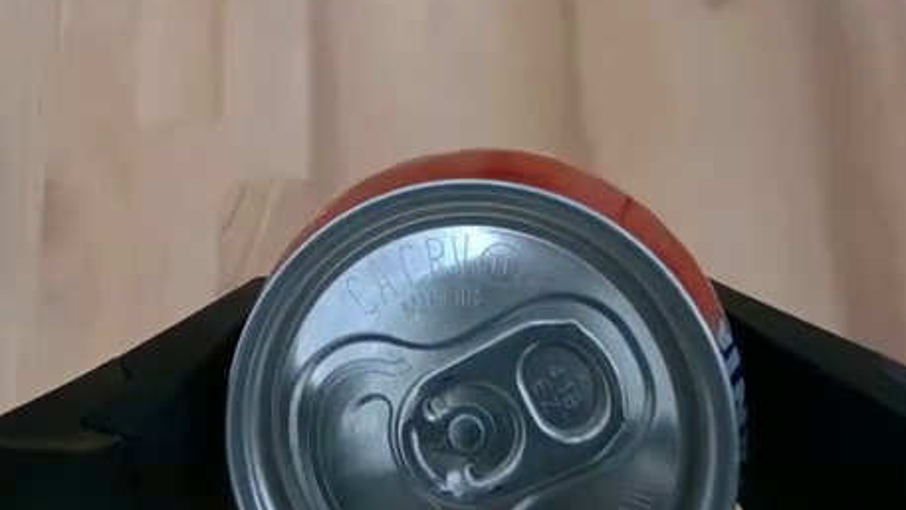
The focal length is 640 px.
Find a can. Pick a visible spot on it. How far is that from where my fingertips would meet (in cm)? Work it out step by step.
Where the fingertips would meet: at (485, 300), depth ~ 10.9 cm
Can: at (488, 393), depth ~ 7.1 cm
Forward = object depth - fingertip depth = 7.1 - 10.9 = -3.8 cm
Right of the fingertips ~ -0.3 cm
Down from the fingertips ~ 0.4 cm
Total distance = sqrt(forward**2 + right**2 + down**2) = sqrt((-3.8)**2 + (-0.3)**2 + 0.4**2) = 3.8 cm
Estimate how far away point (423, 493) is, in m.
0.07
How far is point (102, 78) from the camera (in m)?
0.34
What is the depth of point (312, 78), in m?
0.34
